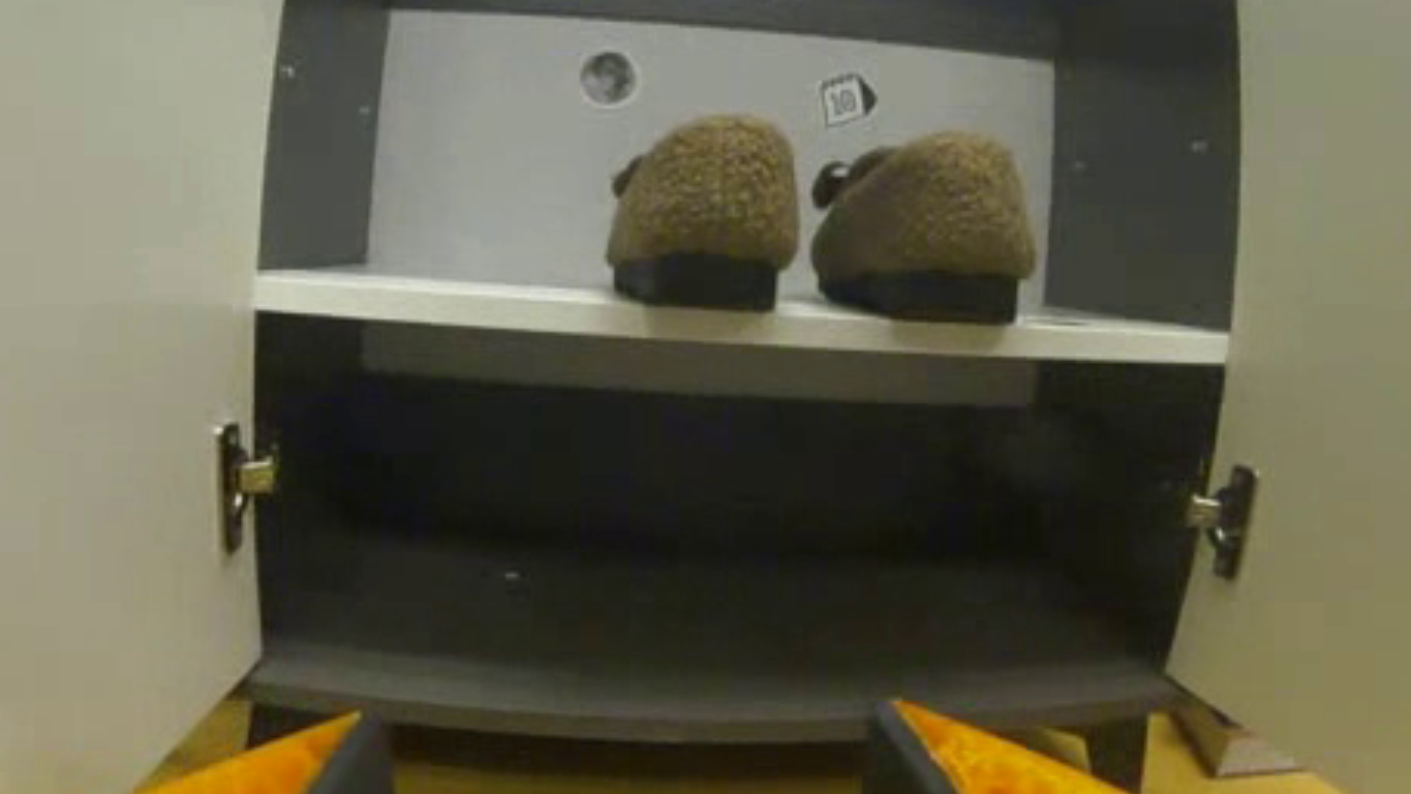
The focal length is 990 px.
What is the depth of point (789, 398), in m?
0.641
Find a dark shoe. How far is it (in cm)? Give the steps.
Location: (699, 196)
Opposite edges: (615, 212), (798, 212)
Span in the image = 798 − 615 = 183 px
Actual span ≈ 7.6 cm
Distance = focal length × actual span ÷ span in the image = 990 × 7.6 ÷ 183 = 41.1 cm
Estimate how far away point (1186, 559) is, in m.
0.459
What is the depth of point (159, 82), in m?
0.303
